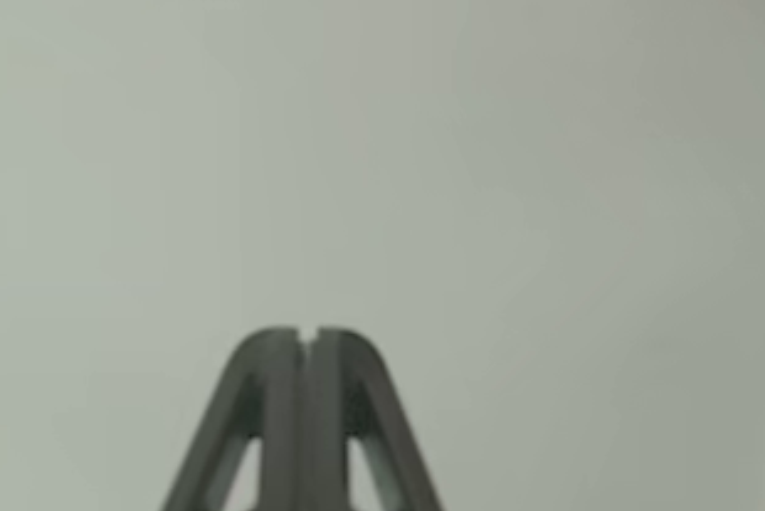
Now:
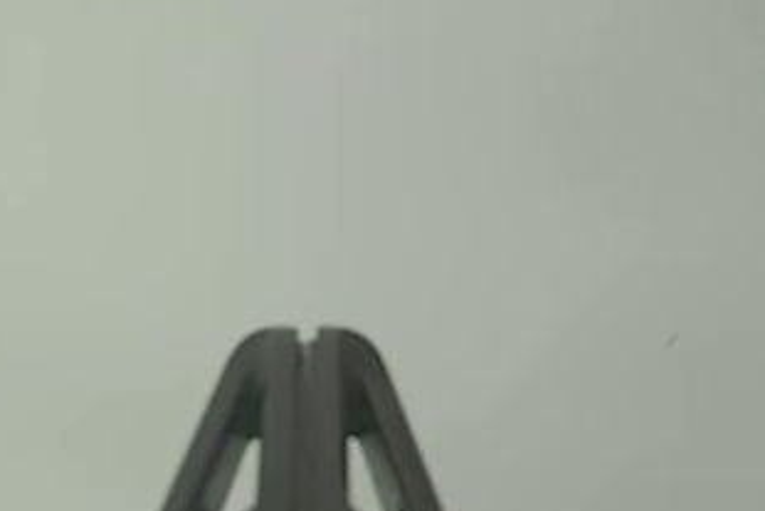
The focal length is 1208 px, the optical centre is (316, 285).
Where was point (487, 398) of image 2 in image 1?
[467, 399]
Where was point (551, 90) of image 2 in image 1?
[536, 92]
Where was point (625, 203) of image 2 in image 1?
[608, 207]
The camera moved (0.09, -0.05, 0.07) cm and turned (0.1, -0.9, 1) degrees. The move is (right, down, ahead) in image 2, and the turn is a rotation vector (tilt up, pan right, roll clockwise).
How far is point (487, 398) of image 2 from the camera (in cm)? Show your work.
Match in image 1: (467, 399)
Lens distortion: small
Without the rotation = (467, 399) rotated by (-0.1, 0.9, -1) degrees = (488, 399)
Parallax in x = 488 - 487 = 1 px, too small to triangulate
Depth by eye ≈ 74.2 cm
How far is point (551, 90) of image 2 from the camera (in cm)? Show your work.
Match in image 1: (536, 92)
Lens distortion: small
Without the rotation = (536, 92) rotated by (-0.1, 0.9, -1) degrees = (552, 90)
Parallax in x = 552 - 551 = 1 px, too small to triangulate
Depth by eye ≈ 65.8 cm
